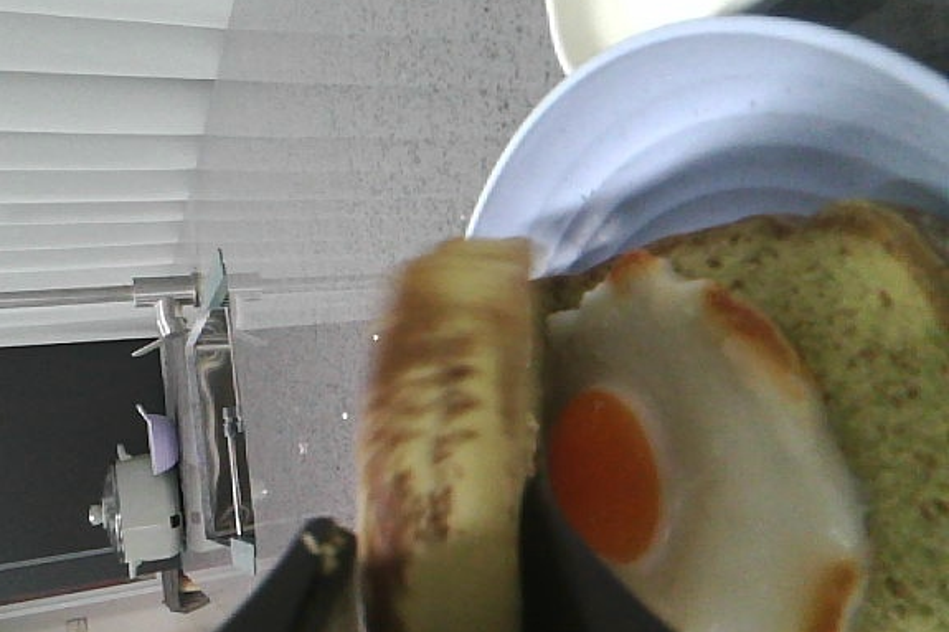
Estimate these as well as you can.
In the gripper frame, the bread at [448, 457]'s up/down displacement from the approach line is 2.1 centimeters up.
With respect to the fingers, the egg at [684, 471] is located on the right.
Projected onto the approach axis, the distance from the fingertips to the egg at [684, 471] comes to 3.9 centimeters.
